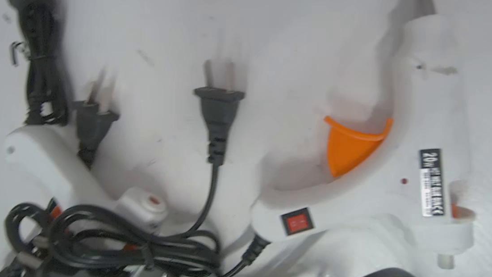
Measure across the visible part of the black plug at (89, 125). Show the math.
Actual size ≈ 2.3 cm
Edge pixels: (76, 127), (111, 123)
Apparent size = √((111 − 76)² + (127 − 123)²) = 35 px
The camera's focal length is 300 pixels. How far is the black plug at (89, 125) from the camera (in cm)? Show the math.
Depth = focal length × actual size ÷ apparent size = 300 × 2.3 ÷ 35 = 19.7 cm
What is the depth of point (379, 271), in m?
0.16
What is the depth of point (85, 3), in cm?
20.9
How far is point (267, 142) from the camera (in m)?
0.18
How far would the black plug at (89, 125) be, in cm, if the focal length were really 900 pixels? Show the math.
Depth = focal length × actual size ÷ apparent size = 900 × 2.3 ÷ 35 = 59.1 cm
